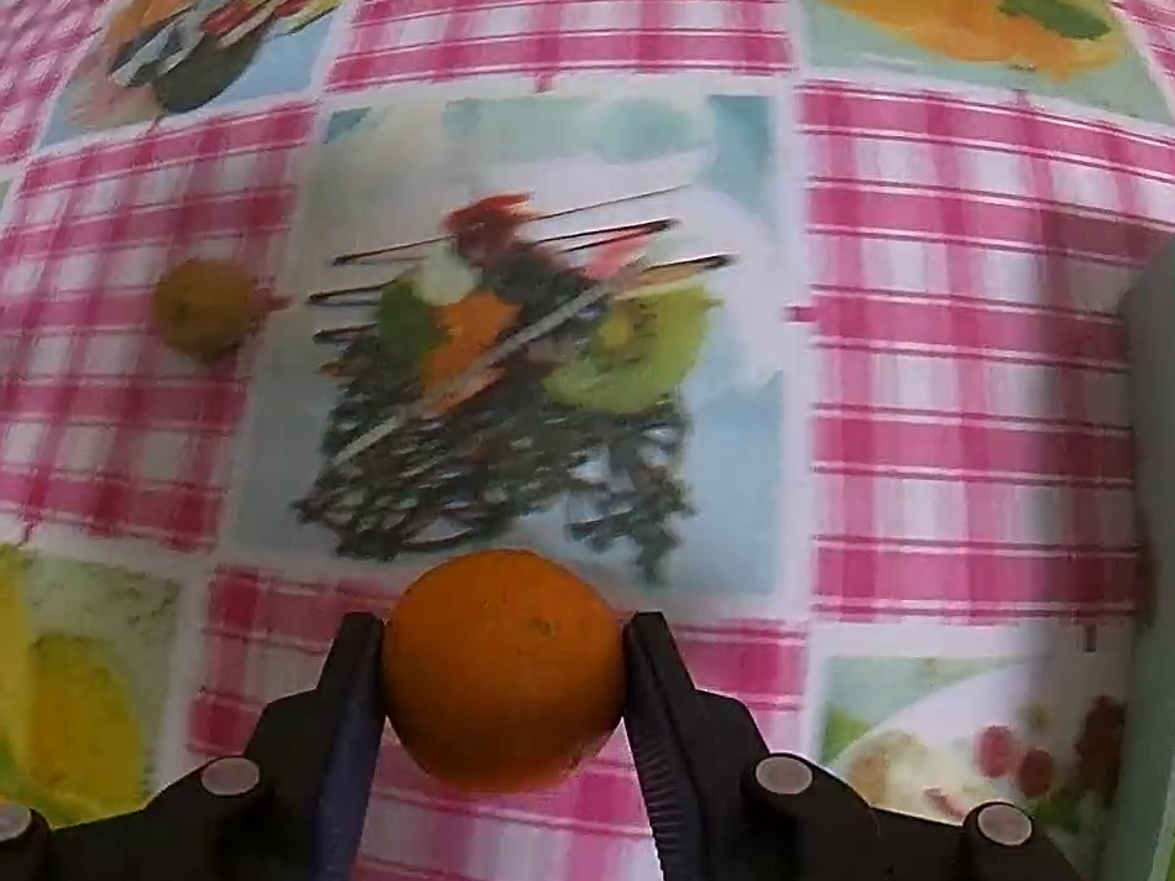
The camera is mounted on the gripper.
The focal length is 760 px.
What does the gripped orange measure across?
0.034 m
